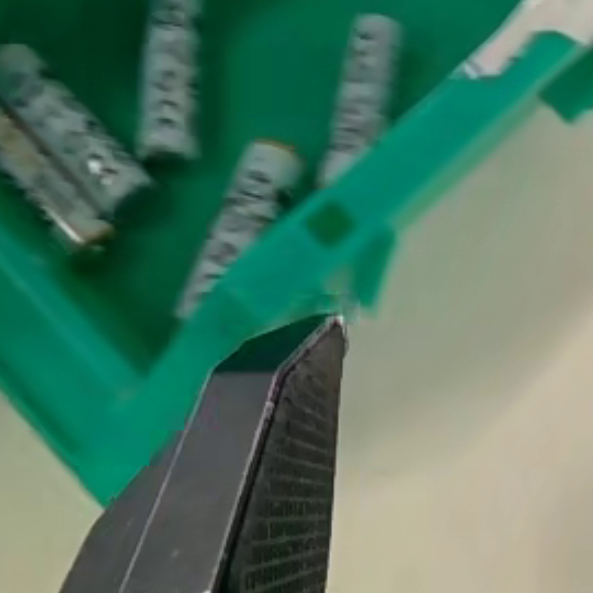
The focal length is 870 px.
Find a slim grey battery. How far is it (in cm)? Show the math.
Position in the image: (47, 108)
Opposite edges: (43, 145), (85, 106)
Span in the image = sqrt((85 - 43)^2 + (145 - 106)^2) = 57 px
Real span: about 1.3 cm
Depth = focal length * real span / span in the image = 870 * 1.3 / 57 = 19.8 cm
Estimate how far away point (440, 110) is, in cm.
14.9
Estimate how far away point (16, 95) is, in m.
0.202
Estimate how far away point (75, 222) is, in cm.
19.4
